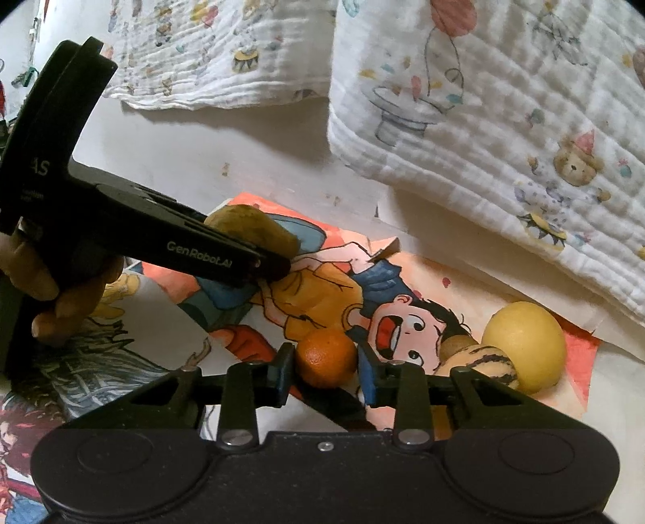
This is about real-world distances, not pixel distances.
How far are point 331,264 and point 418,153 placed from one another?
0.12 m

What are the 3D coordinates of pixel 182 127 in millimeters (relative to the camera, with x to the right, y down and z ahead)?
(-188, -196, 325)

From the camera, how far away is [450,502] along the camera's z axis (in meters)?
0.04

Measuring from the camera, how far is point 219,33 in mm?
204

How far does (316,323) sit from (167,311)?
3.99 inches

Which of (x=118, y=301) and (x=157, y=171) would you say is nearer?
(x=118, y=301)

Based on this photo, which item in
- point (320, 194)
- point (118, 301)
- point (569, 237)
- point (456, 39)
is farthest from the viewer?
point (320, 194)

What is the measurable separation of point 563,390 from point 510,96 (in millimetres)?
199

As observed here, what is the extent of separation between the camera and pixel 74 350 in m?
0.14

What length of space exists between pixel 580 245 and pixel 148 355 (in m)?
0.27

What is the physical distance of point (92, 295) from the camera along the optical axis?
10.9 centimetres

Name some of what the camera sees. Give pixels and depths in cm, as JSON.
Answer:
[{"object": "yellow round fruit", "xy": [524, 343], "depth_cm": 13.9}, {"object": "striped fruit", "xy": [482, 363], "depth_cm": 12.1}]

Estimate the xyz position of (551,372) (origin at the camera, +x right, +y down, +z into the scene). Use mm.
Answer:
(132, 55, 134)

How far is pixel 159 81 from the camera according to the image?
28.8cm

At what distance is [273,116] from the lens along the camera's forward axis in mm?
247

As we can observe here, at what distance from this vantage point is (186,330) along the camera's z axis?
17.6cm

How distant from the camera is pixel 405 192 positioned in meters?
0.19

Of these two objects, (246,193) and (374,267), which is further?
(246,193)
